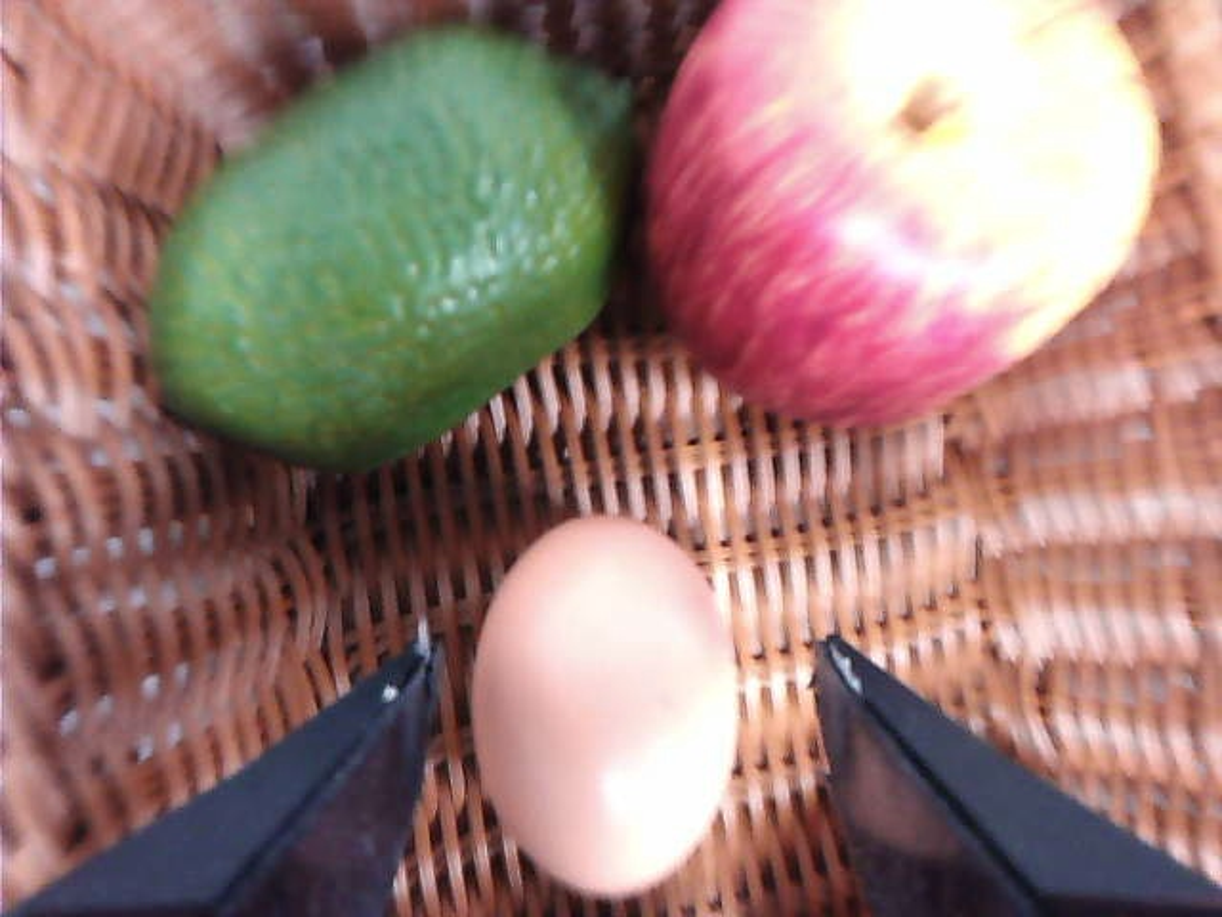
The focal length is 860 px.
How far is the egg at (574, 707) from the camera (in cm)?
14.0
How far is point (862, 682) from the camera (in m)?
0.109
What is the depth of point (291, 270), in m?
0.116
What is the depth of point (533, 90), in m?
0.125
